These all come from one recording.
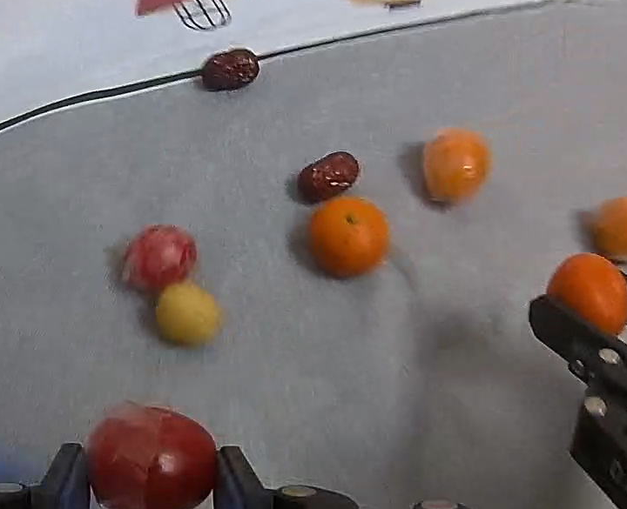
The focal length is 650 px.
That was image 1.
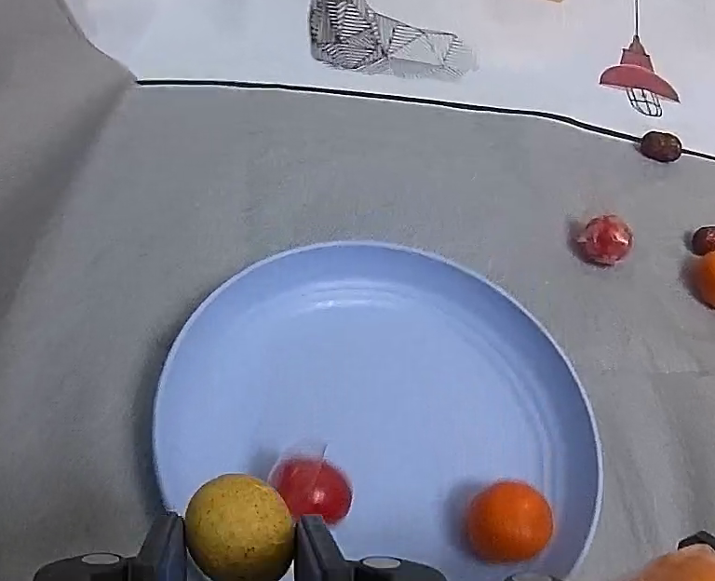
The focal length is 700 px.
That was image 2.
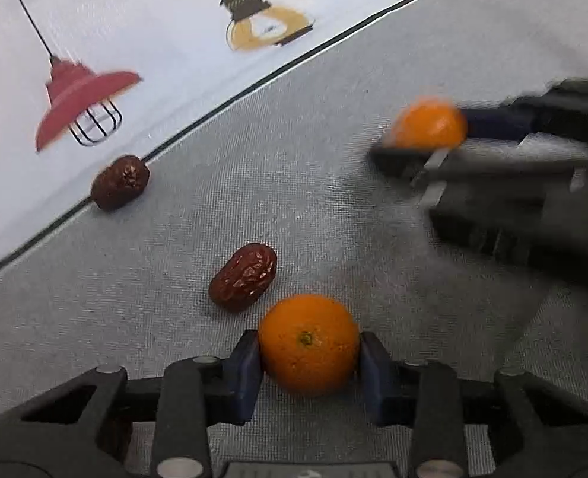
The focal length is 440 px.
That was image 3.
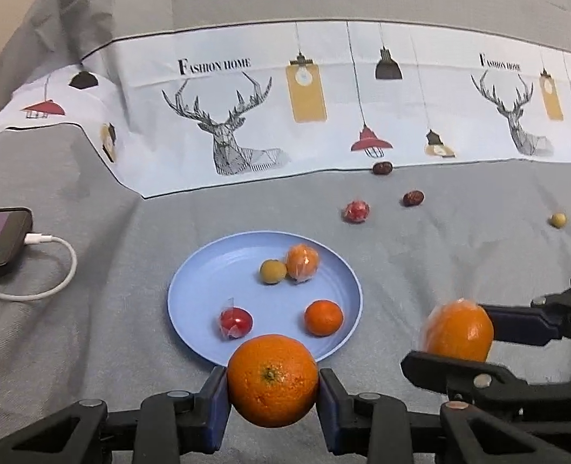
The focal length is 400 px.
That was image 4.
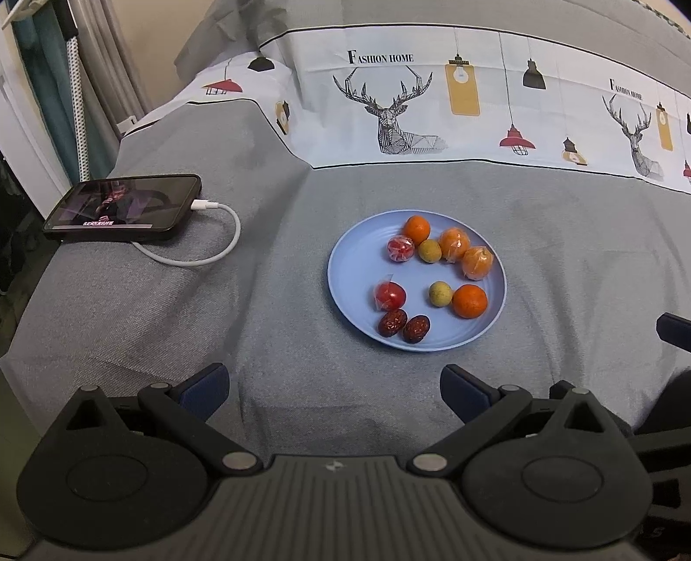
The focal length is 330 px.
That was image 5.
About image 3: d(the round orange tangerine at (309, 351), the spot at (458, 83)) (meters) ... 0.200
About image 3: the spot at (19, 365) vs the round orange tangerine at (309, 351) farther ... spot at (19, 365)
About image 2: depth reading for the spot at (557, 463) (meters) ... 0.307
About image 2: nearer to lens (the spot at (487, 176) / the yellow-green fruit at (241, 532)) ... yellow-green fruit at (241, 532)
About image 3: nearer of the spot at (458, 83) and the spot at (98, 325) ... spot at (98, 325)
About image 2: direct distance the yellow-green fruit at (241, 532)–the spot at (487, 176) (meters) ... 0.343
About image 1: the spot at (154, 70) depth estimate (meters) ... 0.353
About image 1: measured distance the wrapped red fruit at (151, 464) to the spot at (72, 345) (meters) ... 0.147
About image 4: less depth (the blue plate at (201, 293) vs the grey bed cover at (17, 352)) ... grey bed cover
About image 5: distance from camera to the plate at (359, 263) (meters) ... 0.373
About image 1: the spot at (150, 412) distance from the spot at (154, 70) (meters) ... 0.261
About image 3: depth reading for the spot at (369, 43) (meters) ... 0.272
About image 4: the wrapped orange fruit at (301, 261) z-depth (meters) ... 0.431
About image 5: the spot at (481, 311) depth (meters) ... 0.314
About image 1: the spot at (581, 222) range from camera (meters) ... 0.359
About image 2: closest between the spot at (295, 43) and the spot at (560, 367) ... spot at (560, 367)
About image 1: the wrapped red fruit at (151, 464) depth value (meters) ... 0.129
